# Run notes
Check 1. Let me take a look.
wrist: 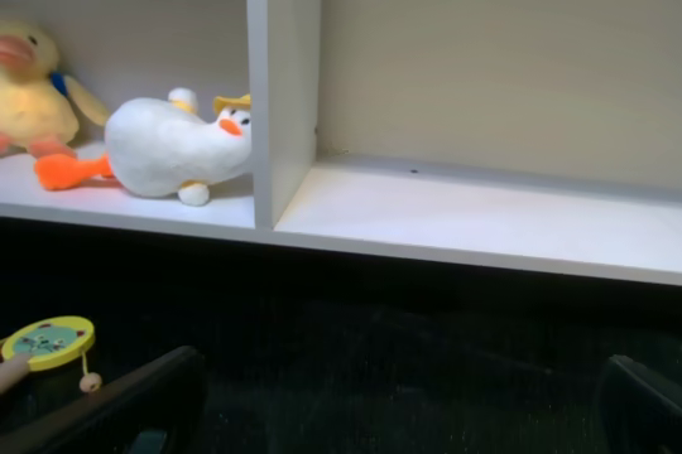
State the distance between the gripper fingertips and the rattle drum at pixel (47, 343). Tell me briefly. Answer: 12.1 inches, roughly.
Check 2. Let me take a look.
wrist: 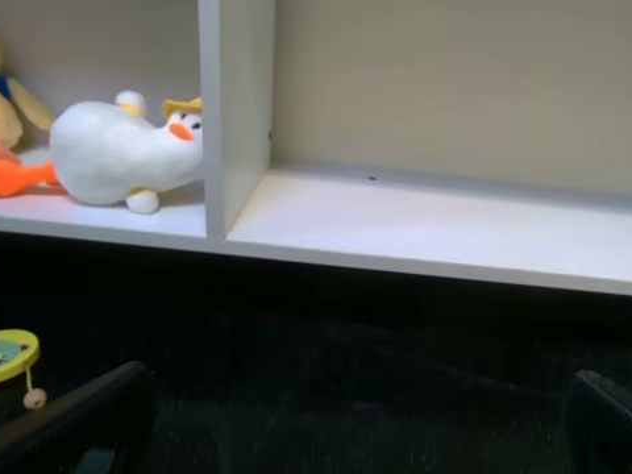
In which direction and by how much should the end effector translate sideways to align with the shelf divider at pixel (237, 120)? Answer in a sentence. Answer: It comes to 3.6 inches to the left.
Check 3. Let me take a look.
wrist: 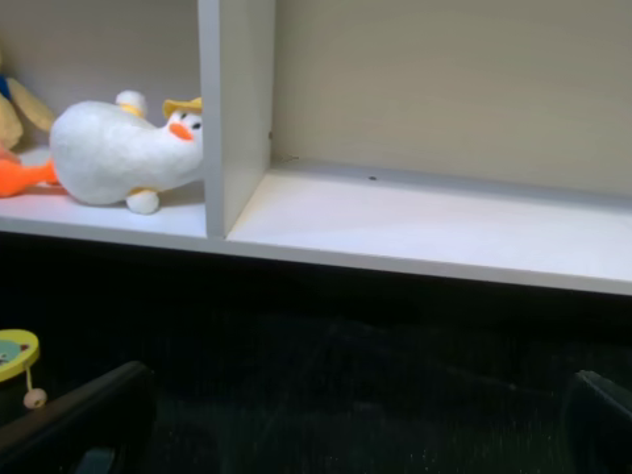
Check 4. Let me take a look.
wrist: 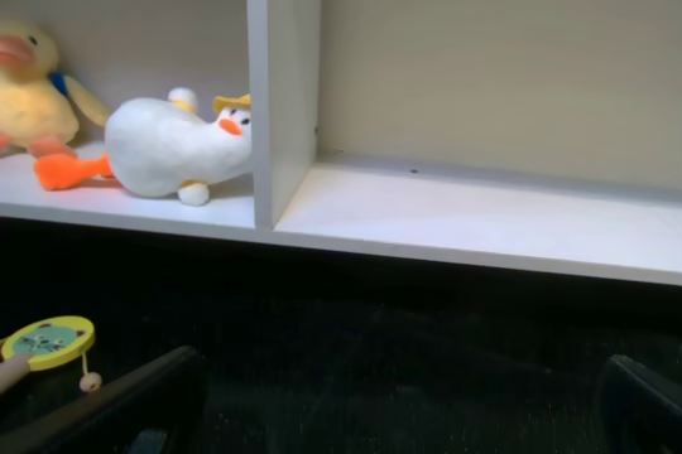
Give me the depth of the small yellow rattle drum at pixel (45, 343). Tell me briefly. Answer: Depth: 11.1 inches.
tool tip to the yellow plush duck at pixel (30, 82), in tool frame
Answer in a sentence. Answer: The yellow plush duck at pixel (30, 82) is 13.0 inches to the left, 0.7 inches up and 11.8 inches forward.
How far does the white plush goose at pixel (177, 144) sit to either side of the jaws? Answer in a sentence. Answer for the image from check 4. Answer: It comes to 6.7 inches to the left.
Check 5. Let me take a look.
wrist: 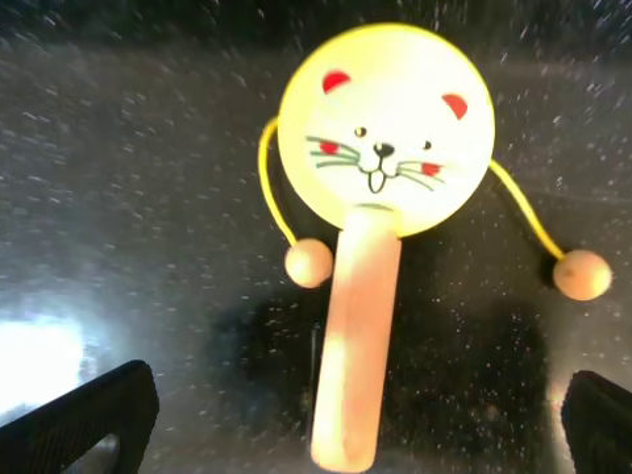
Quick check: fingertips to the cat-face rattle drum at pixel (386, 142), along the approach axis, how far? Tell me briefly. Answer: About 0.8 inches along the axis.
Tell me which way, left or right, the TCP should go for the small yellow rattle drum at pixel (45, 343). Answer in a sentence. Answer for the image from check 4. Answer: I'm going with left.
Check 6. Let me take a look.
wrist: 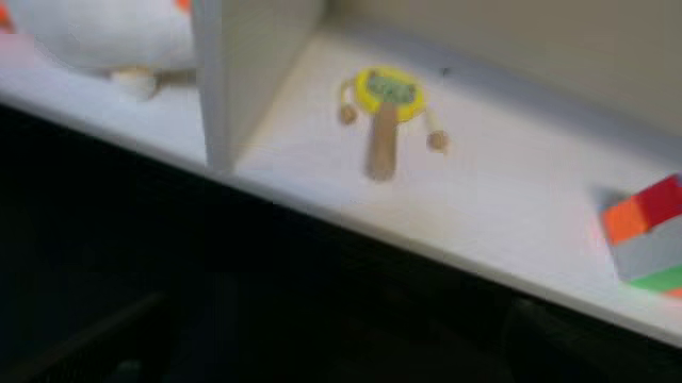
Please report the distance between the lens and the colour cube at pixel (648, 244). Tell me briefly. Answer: Depth: 7.8 inches.
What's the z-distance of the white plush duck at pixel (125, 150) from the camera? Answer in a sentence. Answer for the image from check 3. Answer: I'd estimate 11.9 inches.
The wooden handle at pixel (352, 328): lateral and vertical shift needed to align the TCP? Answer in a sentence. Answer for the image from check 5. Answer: The offset is 0.1 inches to the left and 0.5 inches up.
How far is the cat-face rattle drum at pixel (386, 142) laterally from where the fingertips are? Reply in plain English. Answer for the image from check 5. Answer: 0.2 inches to the right to line up with the cat-face rattle drum at pixel (386, 142).
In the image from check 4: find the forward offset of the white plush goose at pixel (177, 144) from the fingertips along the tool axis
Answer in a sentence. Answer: The white plush goose at pixel (177, 144) is 8.6 inches ahead.
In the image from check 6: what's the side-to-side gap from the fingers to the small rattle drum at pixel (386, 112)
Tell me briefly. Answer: Probably 1.1 inches to the right.
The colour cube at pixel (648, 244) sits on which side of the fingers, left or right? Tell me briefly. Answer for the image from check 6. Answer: Hmm, right.
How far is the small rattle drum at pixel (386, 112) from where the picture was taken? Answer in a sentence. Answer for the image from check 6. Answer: The depth is 9.1 inches.
